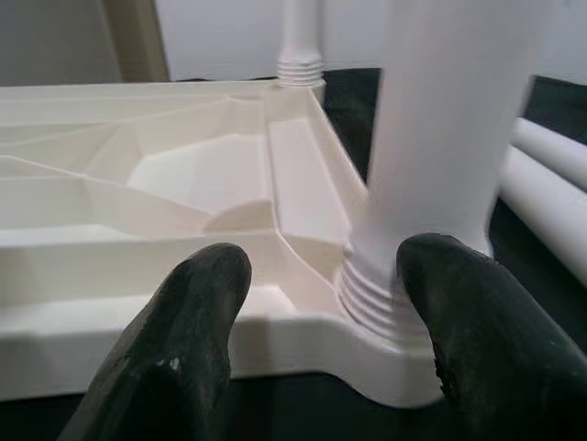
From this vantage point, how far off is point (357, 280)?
approximately 11.8 cm
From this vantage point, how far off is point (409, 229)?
approximately 10.3 cm
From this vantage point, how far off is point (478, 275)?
approximately 7.2 cm
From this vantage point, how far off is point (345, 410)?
approximately 12.4 cm
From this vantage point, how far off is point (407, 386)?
approximately 11.7 cm
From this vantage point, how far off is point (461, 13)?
approximately 7.5 cm
